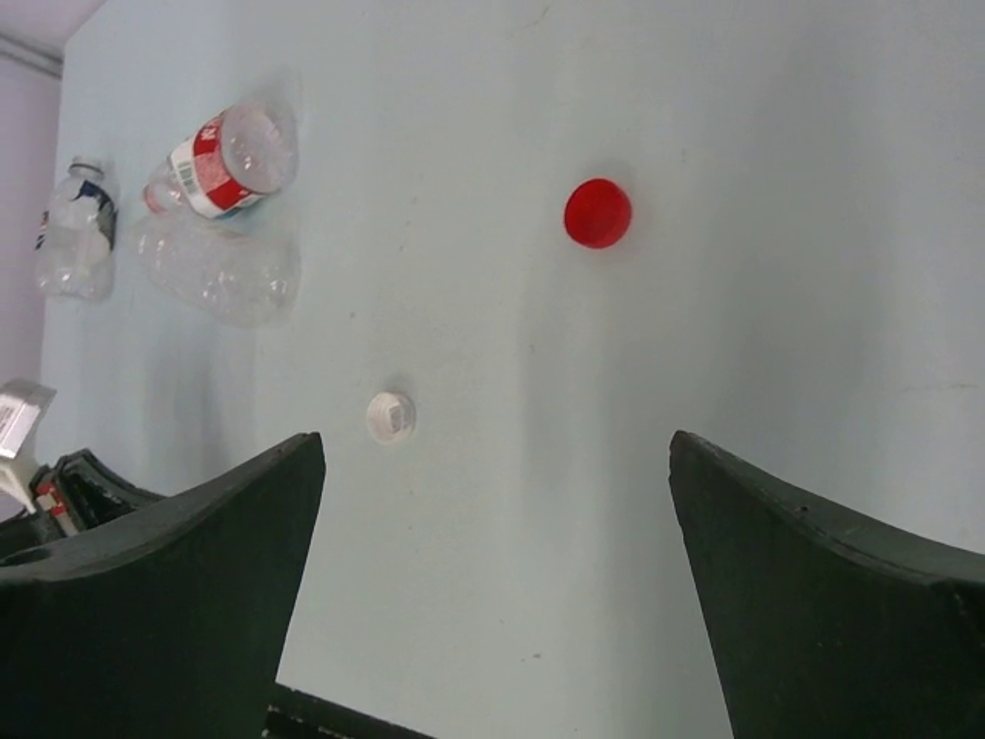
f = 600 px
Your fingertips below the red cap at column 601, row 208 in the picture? Yes.
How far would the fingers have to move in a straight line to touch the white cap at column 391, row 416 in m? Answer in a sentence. Distance from the claw tips to the white cap at column 391, row 416 is estimated at 0.23 m.
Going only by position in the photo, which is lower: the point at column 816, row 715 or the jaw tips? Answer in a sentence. The point at column 816, row 715 is lower in the photo.
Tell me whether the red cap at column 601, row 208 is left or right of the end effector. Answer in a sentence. In this image, the red cap at column 601, row 208 sits on the gripper's right.
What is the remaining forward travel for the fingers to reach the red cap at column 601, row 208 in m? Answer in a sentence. The approach-axis offset between the TCP and the red cap at column 601, row 208 is 0.16 m.
